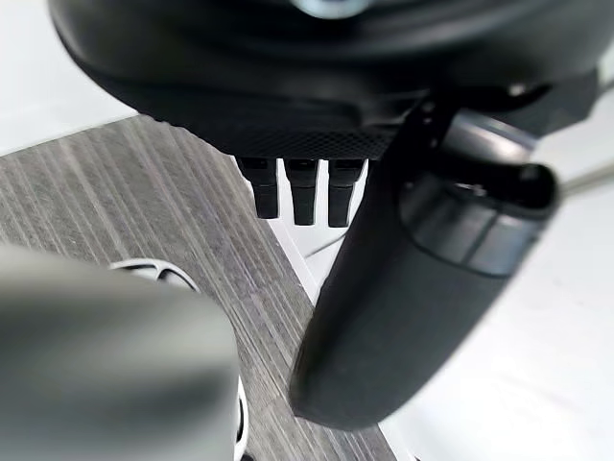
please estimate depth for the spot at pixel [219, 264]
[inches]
23.3
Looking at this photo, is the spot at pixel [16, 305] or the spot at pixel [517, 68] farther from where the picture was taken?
spot at pixel [16, 305]
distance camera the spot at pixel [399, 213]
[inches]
1.6
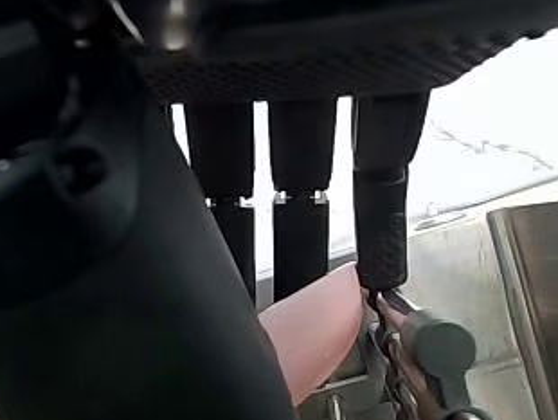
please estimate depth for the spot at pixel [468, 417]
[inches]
3.1
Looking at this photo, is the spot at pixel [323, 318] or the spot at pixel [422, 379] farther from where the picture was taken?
spot at pixel [323, 318]
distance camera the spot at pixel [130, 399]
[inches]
2.1
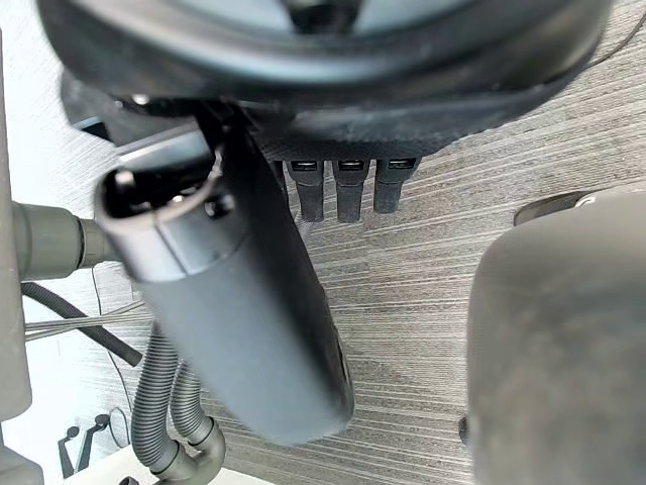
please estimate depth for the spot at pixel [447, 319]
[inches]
23.2
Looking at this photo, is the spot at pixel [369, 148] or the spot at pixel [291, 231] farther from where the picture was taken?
spot at pixel [369, 148]
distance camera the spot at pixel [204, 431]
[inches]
19.5
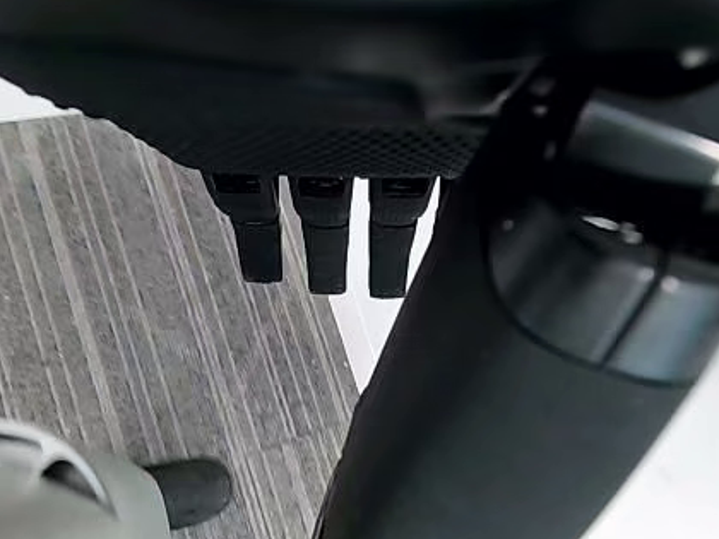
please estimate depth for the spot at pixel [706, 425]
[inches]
7.9
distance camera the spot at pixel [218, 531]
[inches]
20.7
